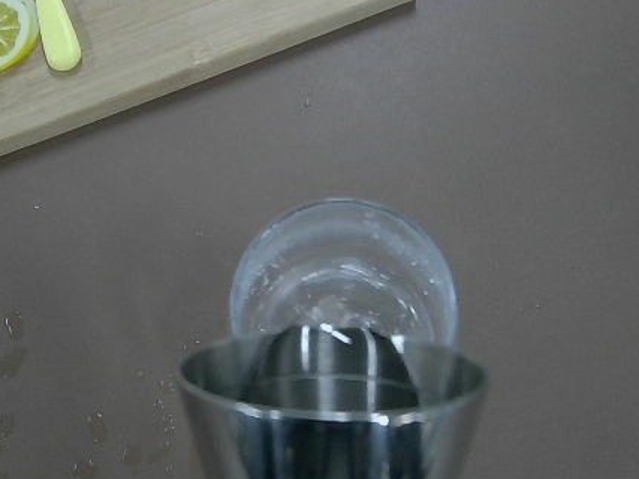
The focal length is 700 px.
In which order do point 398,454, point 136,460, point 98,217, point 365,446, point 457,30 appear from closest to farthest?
1. point 365,446
2. point 398,454
3. point 136,460
4. point 98,217
5. point 457,30

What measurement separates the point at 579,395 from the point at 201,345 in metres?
0.20

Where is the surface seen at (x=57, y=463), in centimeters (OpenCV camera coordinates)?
(-14.2, 12.2, 37.0)

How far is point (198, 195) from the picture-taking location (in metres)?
0.41

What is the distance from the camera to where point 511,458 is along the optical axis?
36.6 centimetres

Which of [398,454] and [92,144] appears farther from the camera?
[92,144]

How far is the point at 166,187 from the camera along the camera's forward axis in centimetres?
41.7

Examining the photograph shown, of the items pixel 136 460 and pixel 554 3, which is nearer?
pixel 136 460

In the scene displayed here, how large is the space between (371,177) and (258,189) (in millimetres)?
68

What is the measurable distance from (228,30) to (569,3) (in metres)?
0.21

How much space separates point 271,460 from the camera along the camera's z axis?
23.2cm

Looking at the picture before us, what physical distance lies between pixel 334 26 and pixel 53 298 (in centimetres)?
24.0

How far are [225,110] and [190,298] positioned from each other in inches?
4.78

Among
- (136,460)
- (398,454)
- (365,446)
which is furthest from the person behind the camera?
(136,460)

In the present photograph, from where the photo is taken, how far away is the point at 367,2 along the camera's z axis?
1.430ft

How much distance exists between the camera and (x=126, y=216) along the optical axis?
0.41 metres

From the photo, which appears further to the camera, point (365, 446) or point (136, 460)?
point (136, 460)

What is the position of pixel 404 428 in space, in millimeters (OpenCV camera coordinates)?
(31, 69, 257)

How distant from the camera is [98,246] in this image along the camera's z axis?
0.41m

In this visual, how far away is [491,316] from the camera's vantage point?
1.274 feet

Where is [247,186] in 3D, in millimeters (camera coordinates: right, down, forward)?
(-43, -32, 415)

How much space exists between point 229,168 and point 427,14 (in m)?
0.16

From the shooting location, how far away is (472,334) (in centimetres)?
38.6
